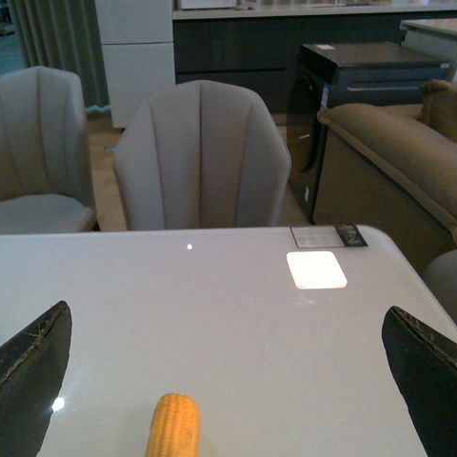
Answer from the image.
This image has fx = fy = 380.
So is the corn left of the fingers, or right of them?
left
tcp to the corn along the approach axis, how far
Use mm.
149
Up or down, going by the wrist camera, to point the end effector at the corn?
down
